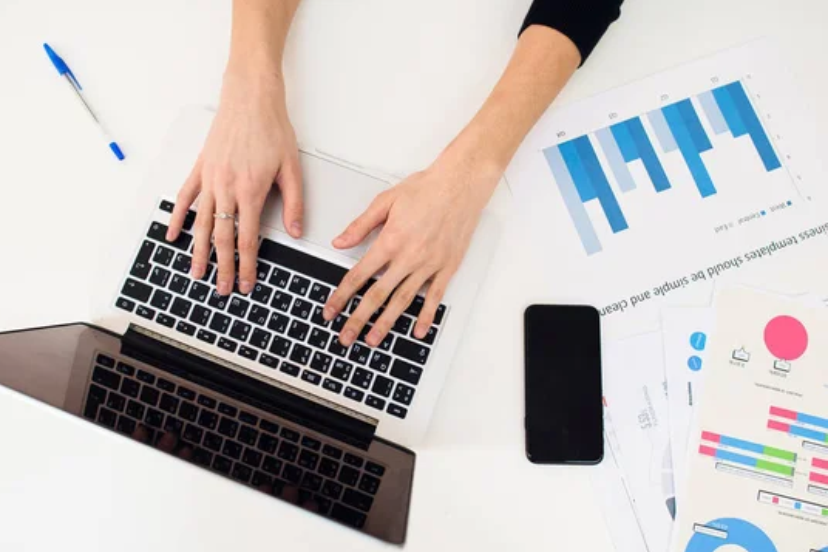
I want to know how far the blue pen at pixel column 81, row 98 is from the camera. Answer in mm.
881
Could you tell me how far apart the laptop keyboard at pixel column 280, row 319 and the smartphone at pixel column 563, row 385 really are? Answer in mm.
252
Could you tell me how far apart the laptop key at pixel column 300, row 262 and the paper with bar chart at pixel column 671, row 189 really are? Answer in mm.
340
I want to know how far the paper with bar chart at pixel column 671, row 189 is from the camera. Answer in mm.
862
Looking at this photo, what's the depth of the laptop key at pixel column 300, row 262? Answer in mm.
835
